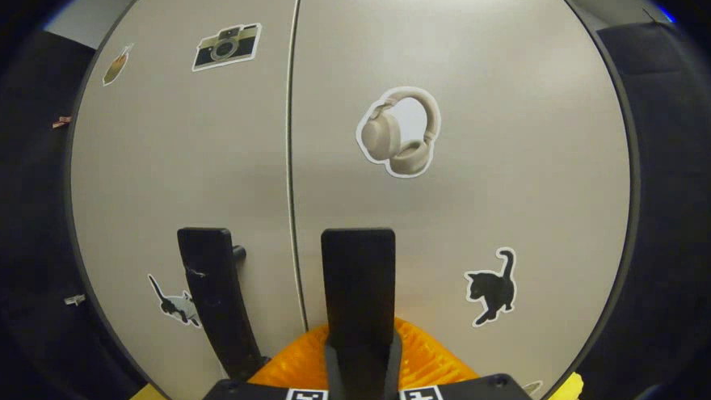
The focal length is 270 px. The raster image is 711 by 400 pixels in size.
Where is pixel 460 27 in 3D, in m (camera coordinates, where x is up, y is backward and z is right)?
(0.132, -0.127, 0.070)

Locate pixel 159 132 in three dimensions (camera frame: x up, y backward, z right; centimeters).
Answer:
(5.4, -13.6, -13.6)

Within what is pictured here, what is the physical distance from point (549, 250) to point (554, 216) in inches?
1.05

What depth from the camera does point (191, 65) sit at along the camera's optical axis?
0.13 meters

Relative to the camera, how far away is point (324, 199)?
13.6 cm

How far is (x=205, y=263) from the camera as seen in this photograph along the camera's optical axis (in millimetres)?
100

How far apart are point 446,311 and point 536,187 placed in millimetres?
104

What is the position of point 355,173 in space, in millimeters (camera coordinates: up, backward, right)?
(16, -135, 0)

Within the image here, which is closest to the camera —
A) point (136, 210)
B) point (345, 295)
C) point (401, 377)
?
point (401, 377)

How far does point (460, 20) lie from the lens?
0.414 feet

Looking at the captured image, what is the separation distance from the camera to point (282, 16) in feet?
0.43

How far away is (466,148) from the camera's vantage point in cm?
13.2

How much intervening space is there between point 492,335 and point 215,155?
225mm

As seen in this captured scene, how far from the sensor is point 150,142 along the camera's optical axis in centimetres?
13.7

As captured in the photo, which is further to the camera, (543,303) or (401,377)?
(543,303)

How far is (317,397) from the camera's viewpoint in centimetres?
5.9

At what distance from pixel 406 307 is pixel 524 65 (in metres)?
0.20

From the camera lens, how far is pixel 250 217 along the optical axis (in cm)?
13.8

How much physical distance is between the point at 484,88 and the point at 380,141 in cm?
7.6

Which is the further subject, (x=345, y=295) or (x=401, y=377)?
(x=345, y=295)

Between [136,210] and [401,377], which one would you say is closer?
[401,377]

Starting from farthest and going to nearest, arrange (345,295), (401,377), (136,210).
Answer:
(136,210) > (345,295) > (401,377)

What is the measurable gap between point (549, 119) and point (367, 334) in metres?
0.18
